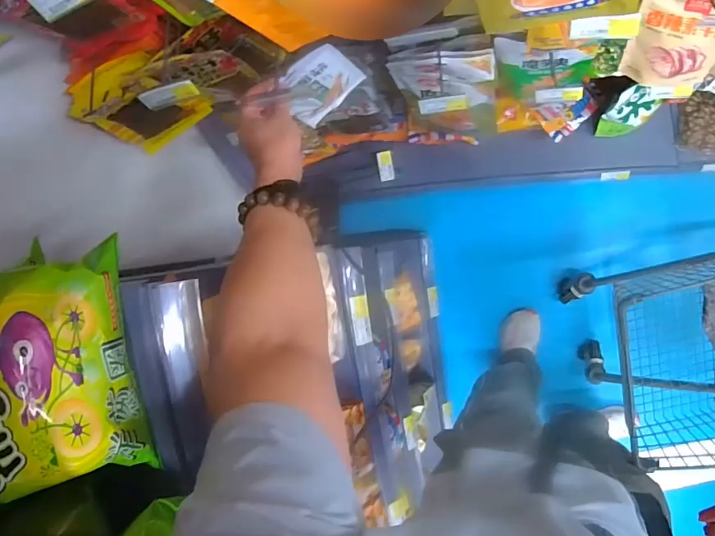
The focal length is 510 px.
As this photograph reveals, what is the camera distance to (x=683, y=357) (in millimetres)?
993

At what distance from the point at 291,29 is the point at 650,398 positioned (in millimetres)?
1057

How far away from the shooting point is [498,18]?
1.492 feet

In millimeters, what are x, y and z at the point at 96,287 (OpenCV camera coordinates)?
(-195, 14, 337)

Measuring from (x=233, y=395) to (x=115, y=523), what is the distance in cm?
18.2

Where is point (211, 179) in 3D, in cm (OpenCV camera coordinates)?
(-37.8, -21.8, 123.8)

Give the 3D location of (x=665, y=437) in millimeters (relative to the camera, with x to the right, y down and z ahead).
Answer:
(642, 376, 892)

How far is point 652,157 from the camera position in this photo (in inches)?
46.96

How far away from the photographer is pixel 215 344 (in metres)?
0.409

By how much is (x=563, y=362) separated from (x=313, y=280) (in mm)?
1242

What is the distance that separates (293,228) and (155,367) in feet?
0.674

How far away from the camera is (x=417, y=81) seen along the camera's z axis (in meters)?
0.904

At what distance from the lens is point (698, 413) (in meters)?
0.924

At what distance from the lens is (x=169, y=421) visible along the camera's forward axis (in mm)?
375

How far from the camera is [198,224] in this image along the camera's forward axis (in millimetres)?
1194

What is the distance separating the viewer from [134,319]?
1.225 feet
